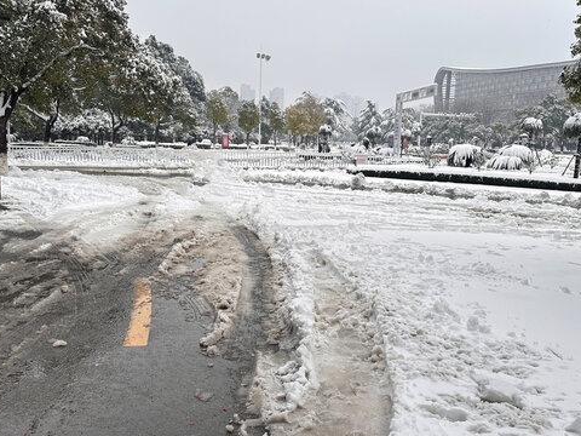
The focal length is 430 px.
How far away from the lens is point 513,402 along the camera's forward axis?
3.21 meters

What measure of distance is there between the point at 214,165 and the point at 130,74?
30.4 ft

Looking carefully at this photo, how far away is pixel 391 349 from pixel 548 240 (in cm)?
699

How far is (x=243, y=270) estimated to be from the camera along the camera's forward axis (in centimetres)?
691

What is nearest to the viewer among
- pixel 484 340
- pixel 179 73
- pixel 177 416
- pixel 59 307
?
pixel 177 416

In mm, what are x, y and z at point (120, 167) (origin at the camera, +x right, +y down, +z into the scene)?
(-10744, -3190, 27815)

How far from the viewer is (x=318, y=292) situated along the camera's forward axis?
5796 mm

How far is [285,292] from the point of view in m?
5.84

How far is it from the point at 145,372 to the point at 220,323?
116 cm

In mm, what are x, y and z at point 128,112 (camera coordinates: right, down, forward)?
(-8004, -5273, 21789)

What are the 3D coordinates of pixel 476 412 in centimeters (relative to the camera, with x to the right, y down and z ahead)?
(137, 143, 310)

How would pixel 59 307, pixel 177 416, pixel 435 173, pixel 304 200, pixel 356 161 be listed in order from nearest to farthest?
pixel 177 416
pixel 59 307
pixel 304 200
pixel 435 173
pixel 356 161

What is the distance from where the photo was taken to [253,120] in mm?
60785

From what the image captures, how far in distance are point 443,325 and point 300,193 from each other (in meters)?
12.8

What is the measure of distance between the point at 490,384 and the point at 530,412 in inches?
14.4

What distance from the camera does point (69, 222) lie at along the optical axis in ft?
33.7

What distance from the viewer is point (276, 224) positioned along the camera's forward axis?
10.3m

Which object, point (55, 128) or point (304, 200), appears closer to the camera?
point (304, 200)

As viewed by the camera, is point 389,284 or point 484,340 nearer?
point 484,340

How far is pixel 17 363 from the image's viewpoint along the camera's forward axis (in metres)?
3.86

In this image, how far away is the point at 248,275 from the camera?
6.68m

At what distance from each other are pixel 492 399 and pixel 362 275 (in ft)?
10.3

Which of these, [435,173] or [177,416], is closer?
[177,416]
